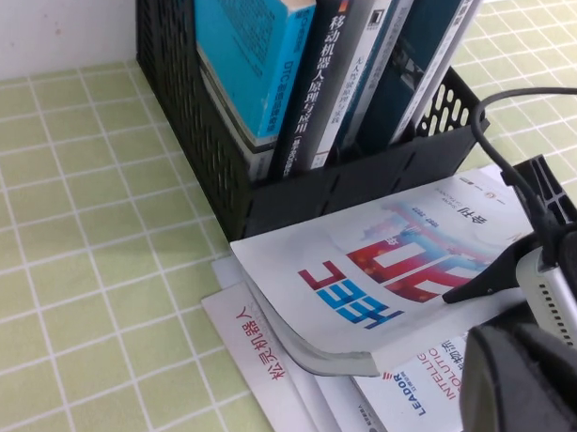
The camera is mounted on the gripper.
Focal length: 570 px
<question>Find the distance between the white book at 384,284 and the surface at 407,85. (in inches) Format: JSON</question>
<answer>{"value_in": 6.3}</answer>
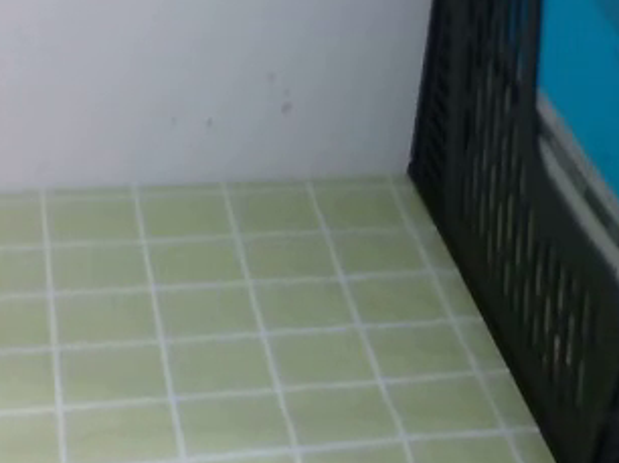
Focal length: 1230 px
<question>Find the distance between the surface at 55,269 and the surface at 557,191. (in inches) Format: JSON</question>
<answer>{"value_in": 9.8}</answer>
